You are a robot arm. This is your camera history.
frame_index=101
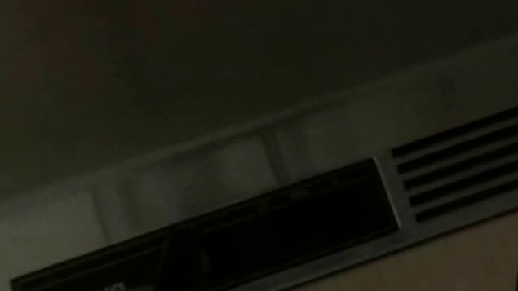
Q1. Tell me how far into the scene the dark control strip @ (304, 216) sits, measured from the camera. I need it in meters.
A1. About 0.226 m

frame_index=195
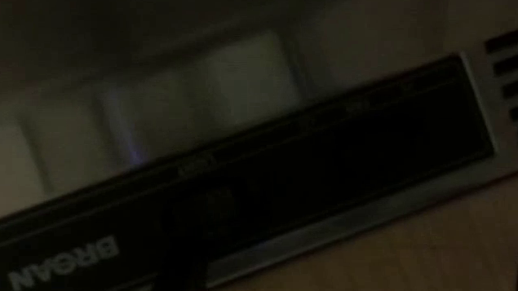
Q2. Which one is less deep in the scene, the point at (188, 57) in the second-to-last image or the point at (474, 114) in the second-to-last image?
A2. The point at (188, 57) in the second-to-last image

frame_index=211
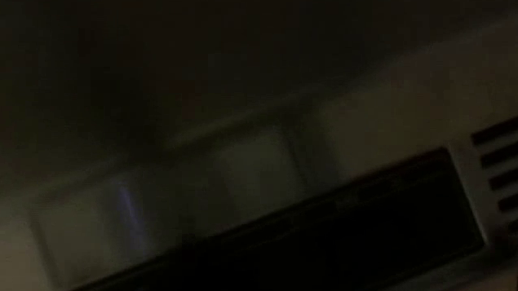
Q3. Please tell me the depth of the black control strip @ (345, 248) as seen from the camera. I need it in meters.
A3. About 0.160 m

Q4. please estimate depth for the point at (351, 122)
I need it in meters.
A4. About 0.164 m

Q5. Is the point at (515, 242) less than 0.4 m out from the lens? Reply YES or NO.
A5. YES

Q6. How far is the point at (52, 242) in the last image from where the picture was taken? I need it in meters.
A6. About 0.153 m

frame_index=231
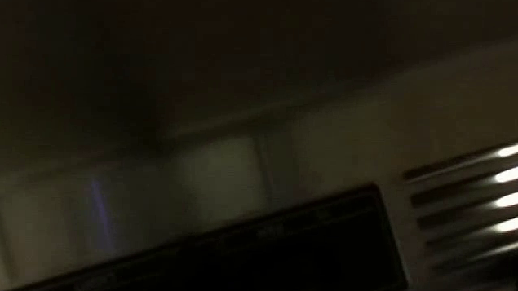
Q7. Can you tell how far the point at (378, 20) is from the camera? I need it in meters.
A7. About 0.156 m

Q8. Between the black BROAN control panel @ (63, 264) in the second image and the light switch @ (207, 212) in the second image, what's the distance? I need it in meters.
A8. About 0.040 m

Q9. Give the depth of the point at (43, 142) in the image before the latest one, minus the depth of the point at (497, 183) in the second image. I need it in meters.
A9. -0.023 m

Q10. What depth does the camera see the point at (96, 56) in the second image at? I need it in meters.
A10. About 0.158 m

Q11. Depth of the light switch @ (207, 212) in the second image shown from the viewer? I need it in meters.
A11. About 0.159 m

